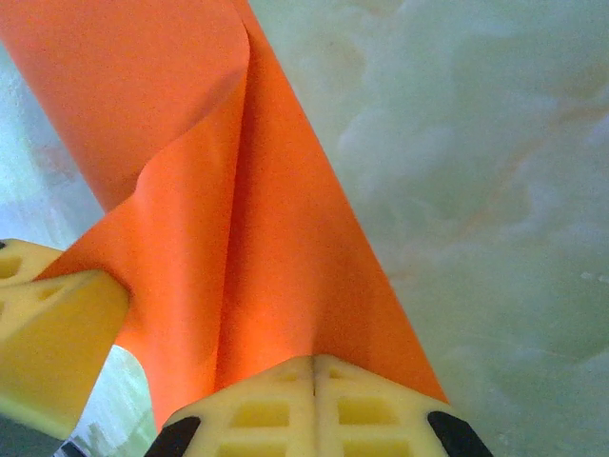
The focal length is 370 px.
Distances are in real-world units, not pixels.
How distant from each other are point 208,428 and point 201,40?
7.5 centimetres

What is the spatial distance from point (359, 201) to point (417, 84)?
2.3 centimetres

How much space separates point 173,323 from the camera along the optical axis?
0.098 metres

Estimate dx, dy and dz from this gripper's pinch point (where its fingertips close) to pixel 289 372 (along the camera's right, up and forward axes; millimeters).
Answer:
(-6, 5, -12)

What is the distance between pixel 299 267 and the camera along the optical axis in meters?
0.083

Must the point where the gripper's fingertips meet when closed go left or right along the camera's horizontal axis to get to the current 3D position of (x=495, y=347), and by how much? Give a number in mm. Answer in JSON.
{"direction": "right", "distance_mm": 30}

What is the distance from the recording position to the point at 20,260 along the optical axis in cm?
10.5

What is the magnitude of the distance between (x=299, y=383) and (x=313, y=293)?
19mm

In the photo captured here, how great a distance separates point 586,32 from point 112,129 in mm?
115

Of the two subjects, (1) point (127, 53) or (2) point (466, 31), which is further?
(1) point (127, 53)

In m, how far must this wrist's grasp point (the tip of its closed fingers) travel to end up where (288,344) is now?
0.010

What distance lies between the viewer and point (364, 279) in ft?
0.242

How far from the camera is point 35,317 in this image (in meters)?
0.085

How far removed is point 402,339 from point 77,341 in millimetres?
80

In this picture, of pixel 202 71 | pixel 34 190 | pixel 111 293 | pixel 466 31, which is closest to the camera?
pixel 466 31

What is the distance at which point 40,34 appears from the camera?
0.379 ft

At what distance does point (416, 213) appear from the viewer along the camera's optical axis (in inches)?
2.48

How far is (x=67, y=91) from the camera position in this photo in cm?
12.0

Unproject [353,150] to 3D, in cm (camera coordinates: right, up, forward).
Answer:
(0.8, 1.4, 6.6)

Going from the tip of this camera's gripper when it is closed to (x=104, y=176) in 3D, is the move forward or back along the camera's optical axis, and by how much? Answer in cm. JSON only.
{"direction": "forward", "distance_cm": 3.4}

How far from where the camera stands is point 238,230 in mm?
89

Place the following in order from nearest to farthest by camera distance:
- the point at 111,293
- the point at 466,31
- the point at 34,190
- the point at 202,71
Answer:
the point at 466,31 → the point at 202,71 → the point at 111,293 → the point at 34,190

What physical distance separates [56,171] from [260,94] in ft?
0.426

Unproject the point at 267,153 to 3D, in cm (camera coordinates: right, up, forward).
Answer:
(-0.8, 1.5, 7.6)

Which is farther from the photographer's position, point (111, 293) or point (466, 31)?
point (111, 293)

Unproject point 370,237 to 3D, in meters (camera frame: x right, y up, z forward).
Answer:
(0.012, -0.002, 0.070)
